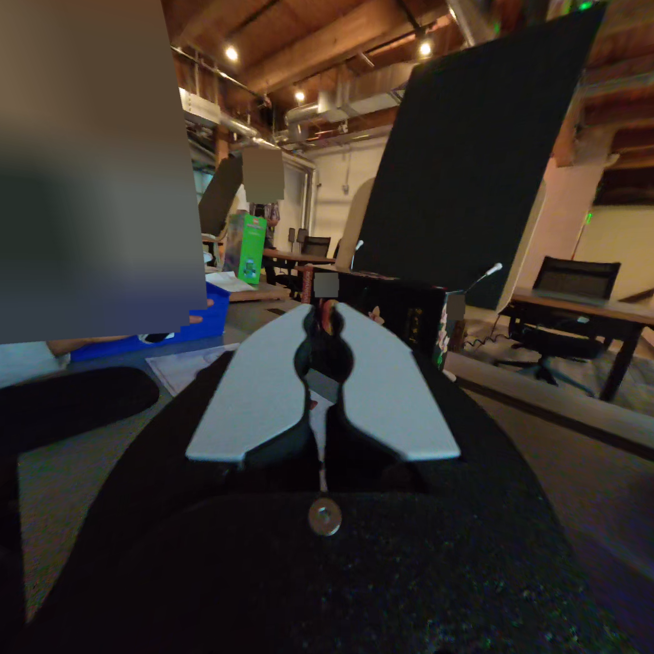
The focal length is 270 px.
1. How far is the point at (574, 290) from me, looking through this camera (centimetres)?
205.3
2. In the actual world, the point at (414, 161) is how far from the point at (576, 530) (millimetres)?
565
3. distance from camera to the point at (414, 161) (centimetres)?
51.2
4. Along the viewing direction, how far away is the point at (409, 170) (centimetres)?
51.4
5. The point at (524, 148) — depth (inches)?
15.9
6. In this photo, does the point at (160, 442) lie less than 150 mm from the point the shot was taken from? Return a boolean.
True
